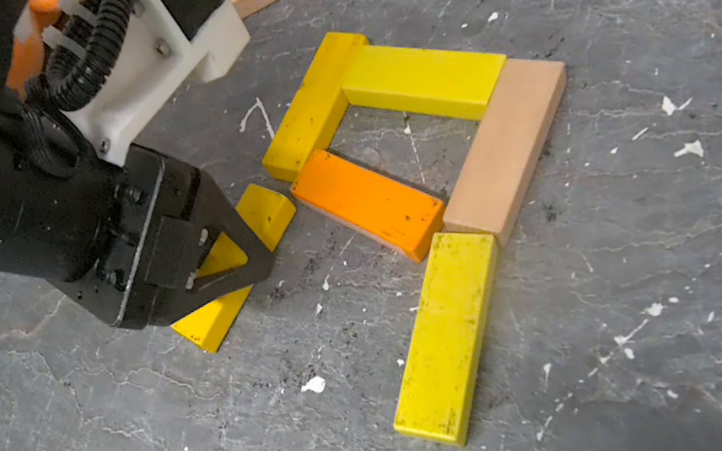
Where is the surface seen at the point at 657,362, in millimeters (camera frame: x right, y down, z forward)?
(119, 52, 221)

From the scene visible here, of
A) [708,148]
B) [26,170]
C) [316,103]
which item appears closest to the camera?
[26,170]

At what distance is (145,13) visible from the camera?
0.776 feet

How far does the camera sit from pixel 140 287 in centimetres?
22.6

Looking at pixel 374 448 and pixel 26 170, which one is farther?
pixel 374 448

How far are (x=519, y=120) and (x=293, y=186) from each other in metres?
0.125

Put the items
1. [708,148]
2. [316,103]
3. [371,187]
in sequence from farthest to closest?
[316,103] > [371,187] > [708,148]

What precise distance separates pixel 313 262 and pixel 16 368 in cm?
22.1

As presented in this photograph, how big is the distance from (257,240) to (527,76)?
156 millimetres

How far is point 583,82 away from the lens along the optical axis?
299 mm

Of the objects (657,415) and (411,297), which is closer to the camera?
(657,415)

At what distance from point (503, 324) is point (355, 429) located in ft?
0.270

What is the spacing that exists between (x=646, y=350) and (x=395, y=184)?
0.139 meters

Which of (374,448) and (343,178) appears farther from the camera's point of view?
(343,178)

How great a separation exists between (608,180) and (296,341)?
16.8cm

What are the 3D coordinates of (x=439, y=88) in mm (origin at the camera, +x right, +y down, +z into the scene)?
(42, -66, 315)

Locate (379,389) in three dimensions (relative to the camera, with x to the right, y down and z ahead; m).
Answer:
(0.009, 0.073, 0.261)

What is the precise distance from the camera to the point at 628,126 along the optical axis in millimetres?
277

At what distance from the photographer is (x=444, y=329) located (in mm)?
248

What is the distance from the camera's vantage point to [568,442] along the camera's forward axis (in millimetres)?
219

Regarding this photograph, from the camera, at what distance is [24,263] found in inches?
8.45

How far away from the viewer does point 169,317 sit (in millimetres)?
251

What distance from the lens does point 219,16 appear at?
0.256m
